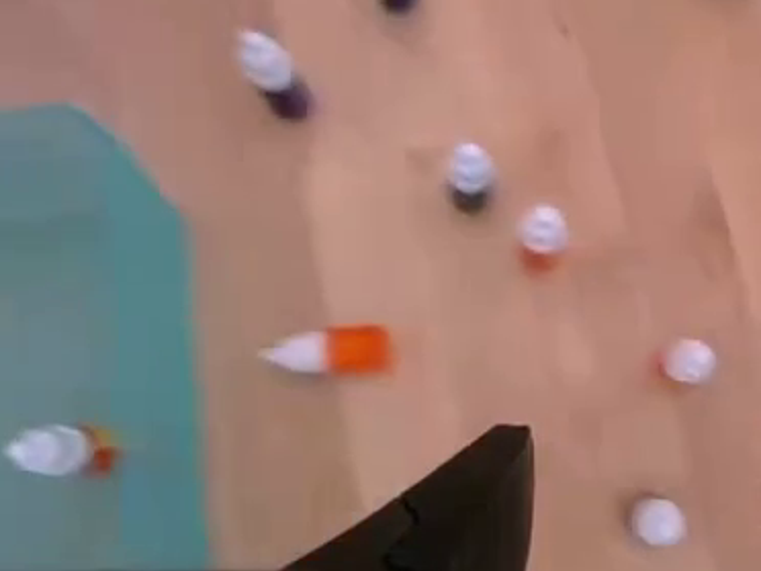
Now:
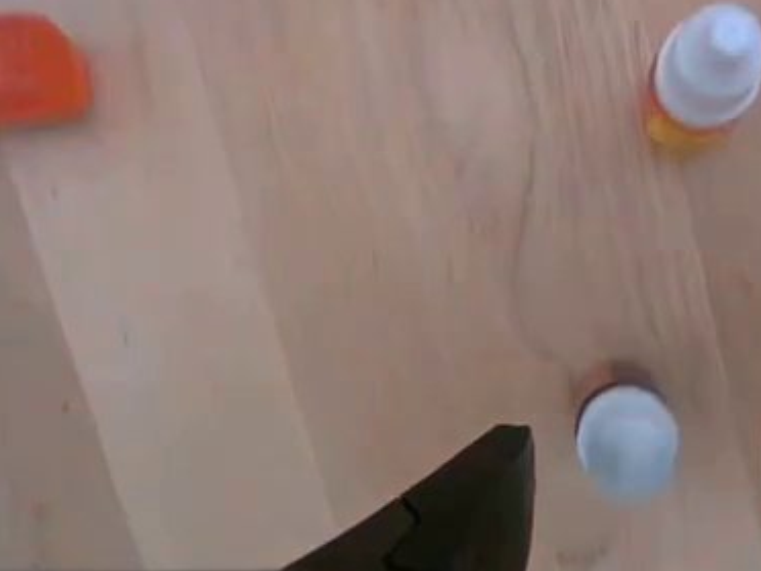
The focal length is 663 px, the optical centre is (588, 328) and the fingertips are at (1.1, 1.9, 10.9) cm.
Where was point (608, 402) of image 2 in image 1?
[645, 506]
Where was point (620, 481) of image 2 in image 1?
[656, 539]
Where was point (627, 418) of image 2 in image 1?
[655, 513]
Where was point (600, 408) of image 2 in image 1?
[640, 509]
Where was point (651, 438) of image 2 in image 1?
[669, 519]
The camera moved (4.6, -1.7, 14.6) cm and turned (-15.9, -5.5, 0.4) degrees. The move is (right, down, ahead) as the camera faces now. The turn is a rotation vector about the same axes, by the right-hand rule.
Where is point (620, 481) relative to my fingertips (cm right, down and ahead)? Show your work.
Same point in image 1: (656, 539)
Lens distortion: small
With the camera's turn undone = (656, 539) rotated by (15.9, 5.5, -0.4) degrees = (718, 349)
Shift in y = 349 - 481 = -132 px
Pixels from centre = 349 - 328 = 21 px
Depth = (focal length * move down - pixels from centre * move ahead) / shift = (663 * (-1.7) - 21 * 14.6) / (-132) = (-1127.1 - 306.6) / (-132) = -1433.7 / (-132) = 10.9 cm
Right of the camera = (x - centre x) * depth / focal length = (620 - 588) * 10.9 / 663 = 0.5 cm
Down from the camera = (y - centre y) * depth / focal length = (481 - 328) * 10.9 / 663 = 2.5 cm
Offset = (right, down, depth) - fingertips = (0.5, 2.5, 10.9) - (1.1, 1.9, 10.9) = (-0.6, 0.6, 0.0) cm
Is that point where the fingertips would close? yes
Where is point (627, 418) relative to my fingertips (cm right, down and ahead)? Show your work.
Same point in image 1: (655, 513)
Lens distortion: small
With the camera's turn undone = (655, 513) rotated by (15.9, 5.5, -0.4) degrees = (717, 325)
Shift in y = 325 - 418 = -93 px
Pixels from centre = 325 - 328 = -3 px
Depth = (focal length * move down - pixels from centre * move ahead) / shift = (663 * (-1.7) - (-3) * 14.6) / (-93) = (-1127.1 - (-43.8)) / (-93) = -1083.3 / (-93) = 11.6 cm
Right of the camera = (x - centre x) * depth / focal length = (627 - 588) * 11.6 / 663 = 0.7 cm
Down from the camera = (y - centre y) * depth / focal length = (418 - 328) * 11.6 / 663 = 1.6 cm
Offset = (right, down, depth) - fingertips = (0.7, 1.6, 11.6) - (1.1, 1.9, 10.9) = (-0.4, -0.3, 0.7) cm
Is that point where the fingertips would close? maybe
